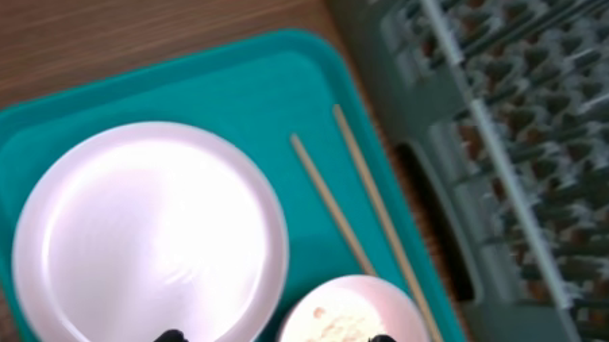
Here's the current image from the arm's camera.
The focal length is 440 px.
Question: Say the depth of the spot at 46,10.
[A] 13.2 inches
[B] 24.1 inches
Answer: [A] 13.2 inches

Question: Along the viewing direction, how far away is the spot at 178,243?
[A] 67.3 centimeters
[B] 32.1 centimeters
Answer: [B] 32.1 centimeters

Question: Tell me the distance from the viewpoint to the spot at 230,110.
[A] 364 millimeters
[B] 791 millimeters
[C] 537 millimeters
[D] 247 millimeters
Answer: [A] 364 millimeters

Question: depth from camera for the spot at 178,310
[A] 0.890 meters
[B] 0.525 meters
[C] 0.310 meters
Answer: [C] 0.310 meters

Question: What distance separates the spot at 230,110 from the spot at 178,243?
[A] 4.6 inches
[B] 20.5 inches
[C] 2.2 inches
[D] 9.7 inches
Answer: [A] 4.6 inches

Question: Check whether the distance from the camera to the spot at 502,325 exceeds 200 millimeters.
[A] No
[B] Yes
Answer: [B] Yes

